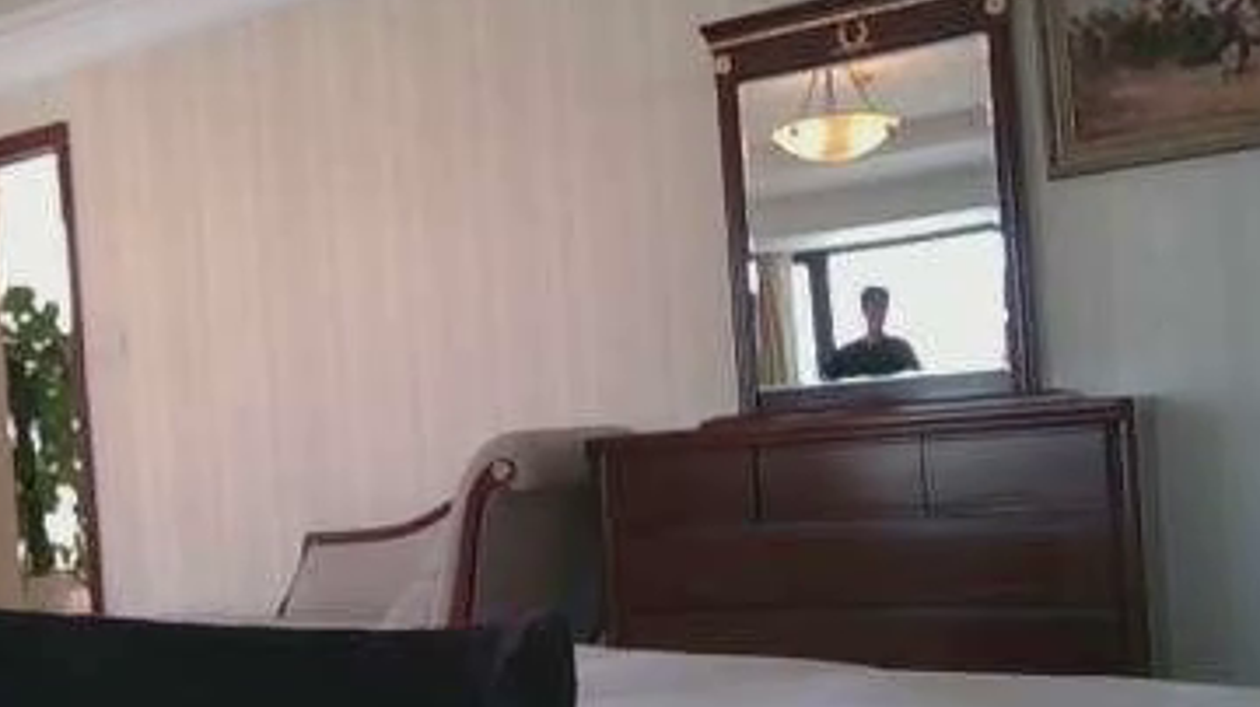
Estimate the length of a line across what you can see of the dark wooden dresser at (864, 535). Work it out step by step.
Physical span ≈ 111.4 cm
Opposite edges: (603, 535), (1139, 535)
Apparent span = 1139 − 603 = 536 px
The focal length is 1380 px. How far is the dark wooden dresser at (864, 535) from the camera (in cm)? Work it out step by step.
Distance = focal length × physical span / apparent span = 1380 × 111.4 / 536 = 286.8 cm
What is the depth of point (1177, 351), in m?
2.971
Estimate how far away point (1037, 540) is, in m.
2.690
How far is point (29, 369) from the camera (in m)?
5.393
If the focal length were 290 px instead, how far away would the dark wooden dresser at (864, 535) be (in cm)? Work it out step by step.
Distance = focal length × physical span / apparent span = 290 × 111.4 / 536 = 60.3 cm
